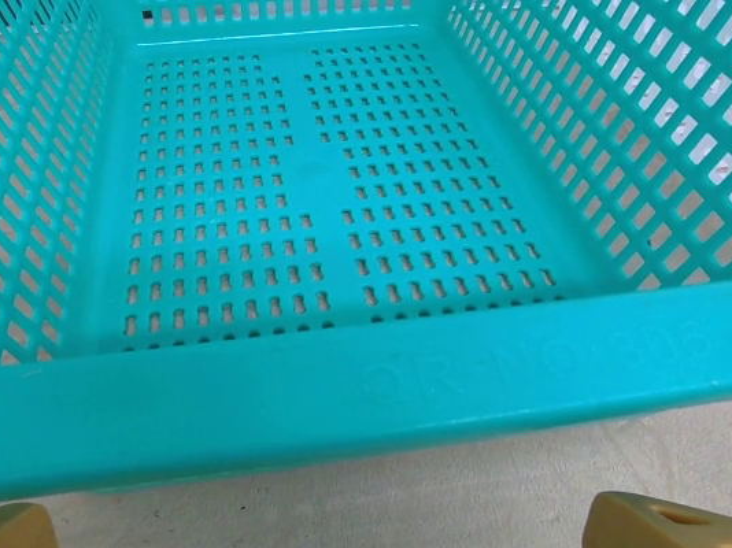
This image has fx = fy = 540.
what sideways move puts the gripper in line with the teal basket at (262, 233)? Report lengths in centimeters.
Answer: Left by 2.2 cm
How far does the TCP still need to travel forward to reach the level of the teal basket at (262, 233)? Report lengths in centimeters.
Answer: 14.9 cm
